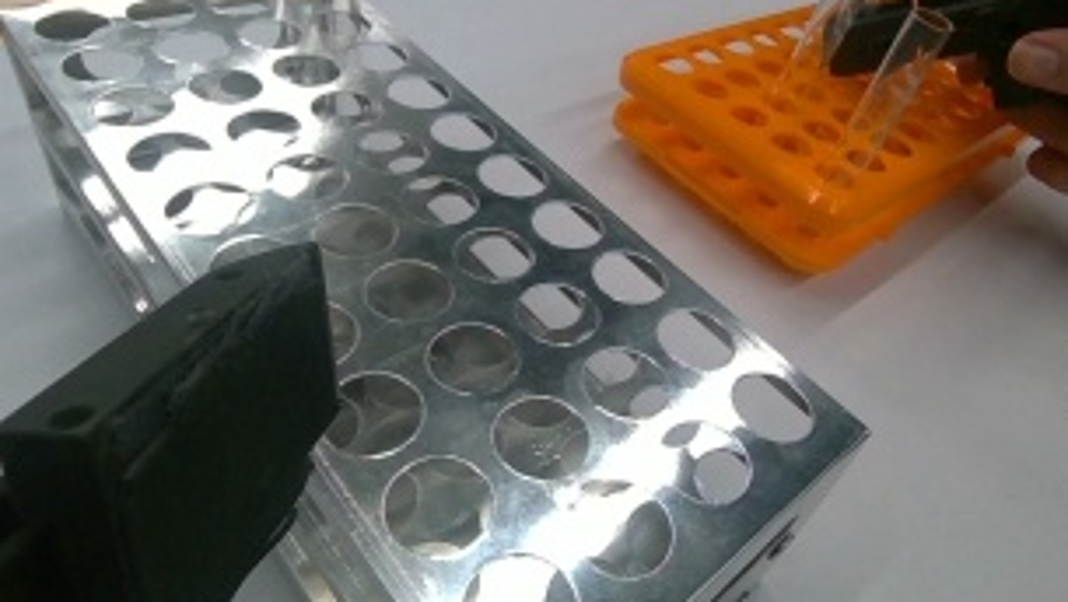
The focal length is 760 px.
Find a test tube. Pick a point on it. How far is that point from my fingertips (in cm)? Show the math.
Where the fingertips would meet: at (693, 268), depth: about 11.2 cm
Test tube: at (922, 36), depth: about 25.3 cm
Ahead = object depth - fingertip depth = 25.3 - 11.2 = 14.1 cm
Right of the fingertips: about 8.9 cm
Down from the fingertips: about -7.5 cm
Total distance = sqrt(ahead^2 + right^2 + down^2) = sqrt(14.1^2 + 8.9^2 + (-7.5)^2) = 18.3 cm
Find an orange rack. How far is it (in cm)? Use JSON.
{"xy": [754, 145], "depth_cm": 29.9}
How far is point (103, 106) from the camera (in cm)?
19.5
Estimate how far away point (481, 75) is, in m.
0.386
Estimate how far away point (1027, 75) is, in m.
0.292
